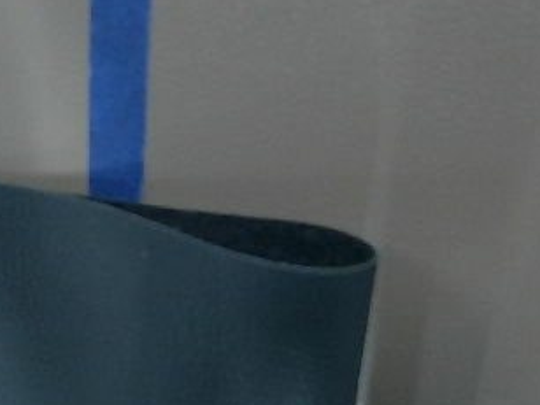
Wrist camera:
Q1. Estimate the camera's range to the surface at 263,177. Use cm. Digits only.
A1. 14.1

Q2. Tell me the distance from the viewpoint to the surface at 195,170. Use cm. Digits only.
A2. 14.2

Q3. How distant is the surface at 274,318 from the surface at 195,170 in cm? Digits only.
A3. 3.0

Q4. If I'm looking through this camera, how far away is the surface at 476,106 in cm? Digits only.
A4. 13.4

Q5. What's the camera's distance to the surface at 274,318 in cm? Digits only.
A5. 13.1

